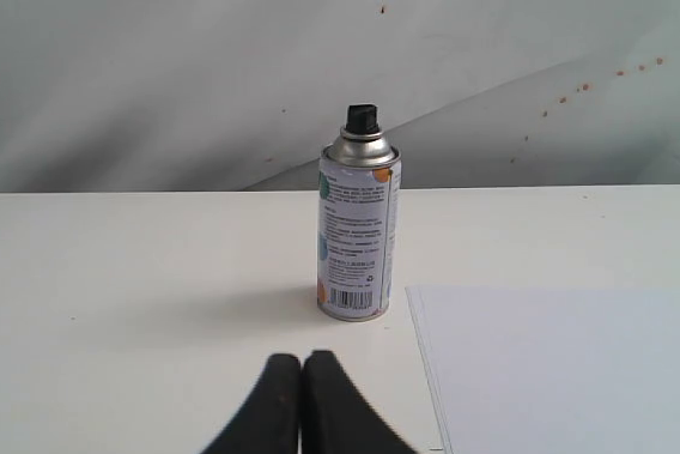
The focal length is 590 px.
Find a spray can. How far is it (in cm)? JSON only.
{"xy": [358, 227], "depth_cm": 43.7}
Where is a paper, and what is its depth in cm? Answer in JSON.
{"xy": [556, 383], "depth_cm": 40.1}
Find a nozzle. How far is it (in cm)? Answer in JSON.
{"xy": [360, 117], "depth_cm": 41.7}
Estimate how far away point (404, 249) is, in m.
0.57
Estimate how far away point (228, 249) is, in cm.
57.7
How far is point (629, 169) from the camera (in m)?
0.81
